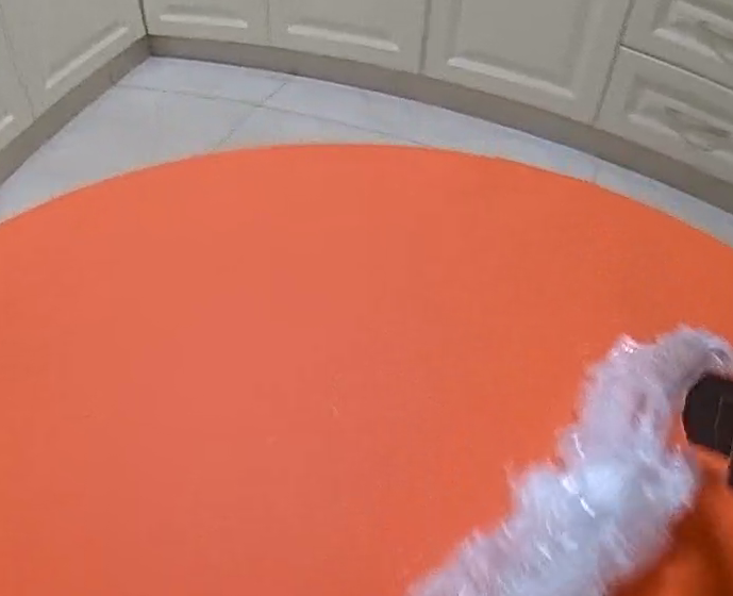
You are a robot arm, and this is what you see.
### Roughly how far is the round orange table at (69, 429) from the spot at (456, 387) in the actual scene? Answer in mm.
135mm

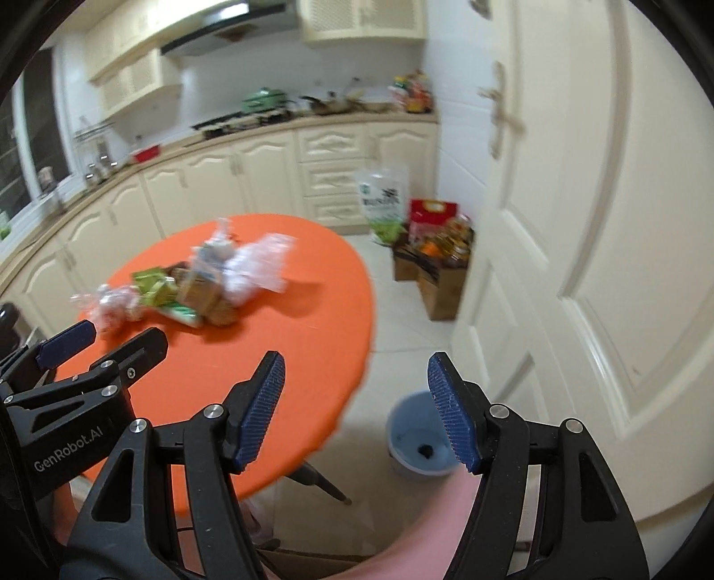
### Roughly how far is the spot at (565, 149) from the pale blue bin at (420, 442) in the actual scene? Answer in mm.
909mm

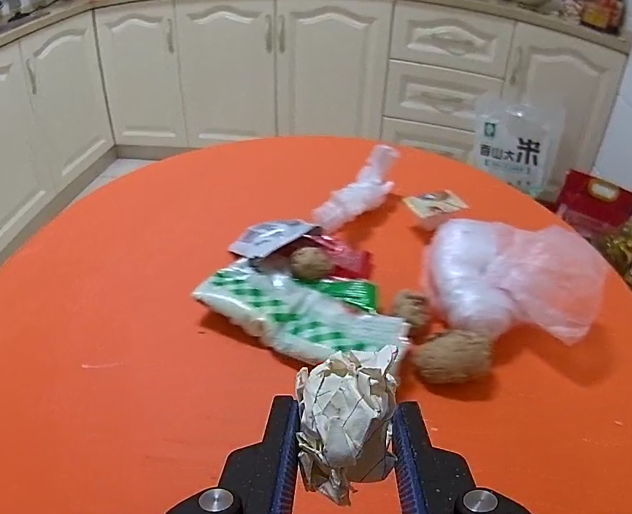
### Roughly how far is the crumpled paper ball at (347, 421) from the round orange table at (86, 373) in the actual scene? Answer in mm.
239mm

